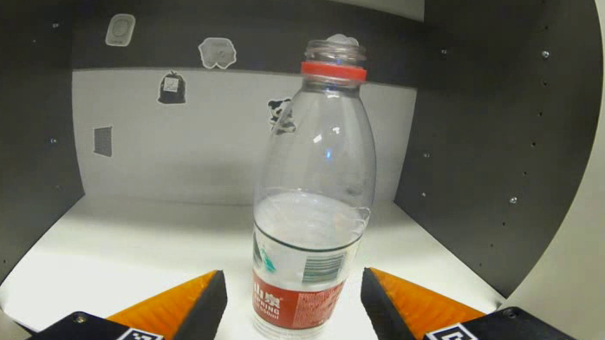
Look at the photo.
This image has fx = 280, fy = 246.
What width must the gripper clear to close on the bottle, in mm? 59 millimeters.
For the bottle and the white shelf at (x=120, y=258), which is farther from the camera? The white shelf.
